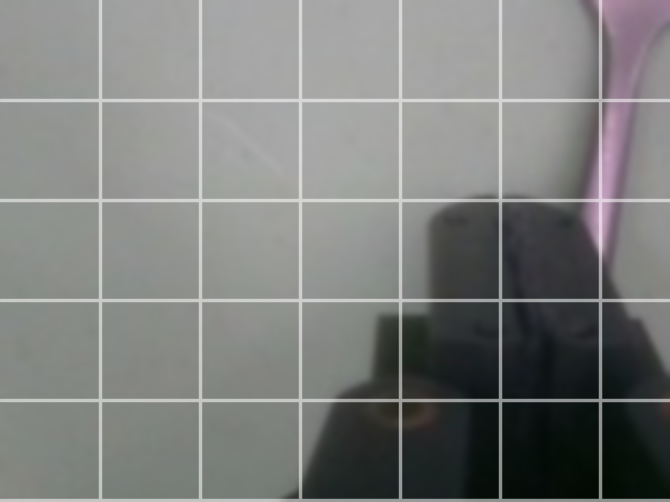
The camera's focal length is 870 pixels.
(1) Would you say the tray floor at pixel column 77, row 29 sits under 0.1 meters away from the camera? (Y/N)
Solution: N
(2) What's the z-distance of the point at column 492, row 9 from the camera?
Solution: 0.12 meters
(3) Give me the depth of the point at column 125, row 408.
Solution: 0.12 meters
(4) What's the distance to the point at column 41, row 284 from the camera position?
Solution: 0.12 meters
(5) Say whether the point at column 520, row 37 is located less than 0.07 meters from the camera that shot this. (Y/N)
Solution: N
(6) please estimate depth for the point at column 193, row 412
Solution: 0.12 meters
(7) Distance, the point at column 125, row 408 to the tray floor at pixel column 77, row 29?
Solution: 0.05 meters
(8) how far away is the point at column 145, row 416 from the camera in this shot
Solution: 0.12 meters
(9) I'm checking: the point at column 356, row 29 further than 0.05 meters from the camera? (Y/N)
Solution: Y
